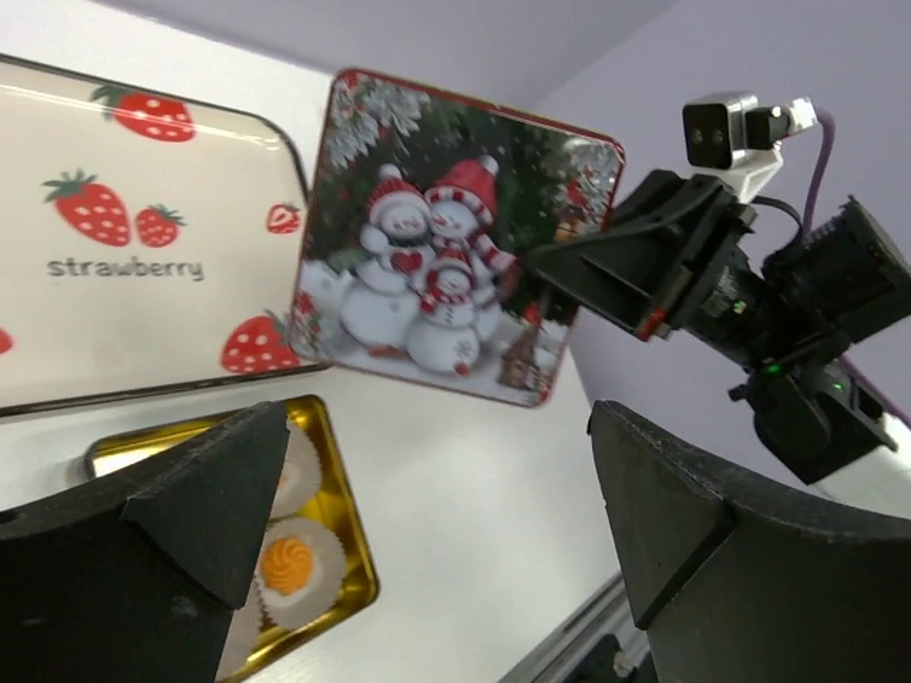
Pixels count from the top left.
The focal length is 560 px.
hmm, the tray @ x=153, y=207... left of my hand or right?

Left

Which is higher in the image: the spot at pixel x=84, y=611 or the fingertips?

The fingertips

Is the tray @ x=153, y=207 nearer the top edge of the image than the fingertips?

Yep

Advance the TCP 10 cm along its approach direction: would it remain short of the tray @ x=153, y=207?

Yep

